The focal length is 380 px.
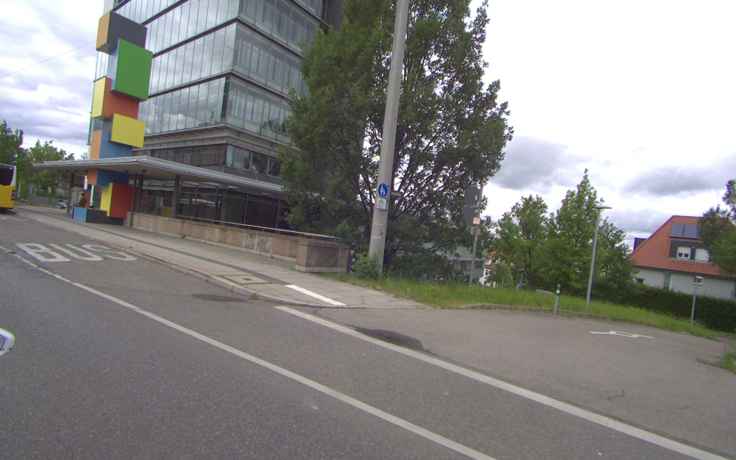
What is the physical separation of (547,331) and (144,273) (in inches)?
370

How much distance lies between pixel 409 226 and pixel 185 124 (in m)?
21.1

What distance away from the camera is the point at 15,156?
39098 mm

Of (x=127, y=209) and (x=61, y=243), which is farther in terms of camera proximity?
(x=127, y=209)

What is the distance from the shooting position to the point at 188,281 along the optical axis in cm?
857

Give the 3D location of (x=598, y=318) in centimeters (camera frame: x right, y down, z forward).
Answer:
(847, 279, 1399)

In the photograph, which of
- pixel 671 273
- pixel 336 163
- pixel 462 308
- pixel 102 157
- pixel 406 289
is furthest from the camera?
pixel 671 273

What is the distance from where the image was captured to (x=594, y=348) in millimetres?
7393

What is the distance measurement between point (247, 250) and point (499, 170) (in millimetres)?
10910

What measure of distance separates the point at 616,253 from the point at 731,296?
66.9 ft

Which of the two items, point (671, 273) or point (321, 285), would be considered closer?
point (321, 285)

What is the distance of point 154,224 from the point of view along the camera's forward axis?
2113 centimetres

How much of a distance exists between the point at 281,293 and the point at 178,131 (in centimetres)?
2381

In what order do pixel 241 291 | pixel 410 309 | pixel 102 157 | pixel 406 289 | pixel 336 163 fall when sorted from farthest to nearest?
pixel 102 157 → pixel 336 163 → pixel 406 289 → pixel 410 309 → pixel 241 291

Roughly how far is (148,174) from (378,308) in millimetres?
19930

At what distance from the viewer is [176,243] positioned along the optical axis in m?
15.9

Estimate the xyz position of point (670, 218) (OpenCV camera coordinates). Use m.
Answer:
(36.18, -2.51, 45.46)

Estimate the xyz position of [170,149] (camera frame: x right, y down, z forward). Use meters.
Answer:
(-15.59, -6.79, 29.52)

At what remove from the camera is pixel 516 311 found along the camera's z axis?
10805 mm

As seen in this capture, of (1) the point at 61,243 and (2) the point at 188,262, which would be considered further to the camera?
(1) the point at 61,243

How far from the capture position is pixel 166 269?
9813mm

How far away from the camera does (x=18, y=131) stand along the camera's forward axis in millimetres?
38736

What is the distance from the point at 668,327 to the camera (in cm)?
1825
